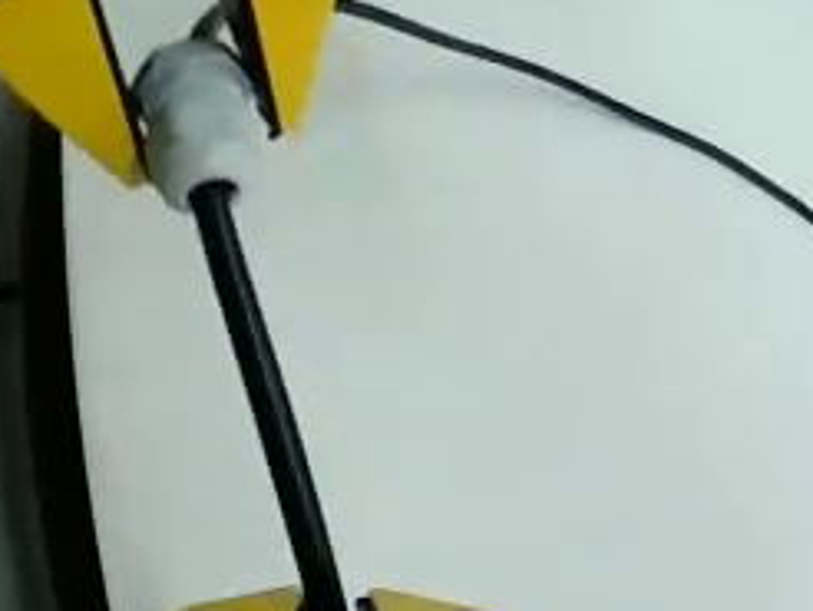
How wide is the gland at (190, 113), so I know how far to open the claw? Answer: Around 2.1 centimetres, I'd say.
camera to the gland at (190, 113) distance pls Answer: I'd say 10.9 centimetres.
